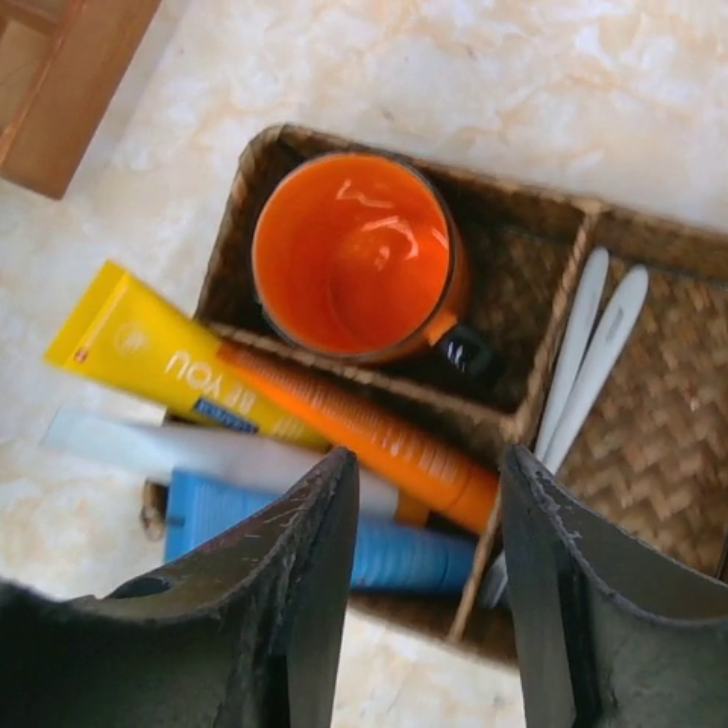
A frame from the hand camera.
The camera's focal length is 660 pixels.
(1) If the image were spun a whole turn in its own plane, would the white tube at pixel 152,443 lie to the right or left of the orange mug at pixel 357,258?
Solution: Left
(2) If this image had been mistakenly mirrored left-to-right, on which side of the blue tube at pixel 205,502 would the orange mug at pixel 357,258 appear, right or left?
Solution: Left
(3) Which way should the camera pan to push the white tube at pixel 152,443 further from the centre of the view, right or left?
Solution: Right
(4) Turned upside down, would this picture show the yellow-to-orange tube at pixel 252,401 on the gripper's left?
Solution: No
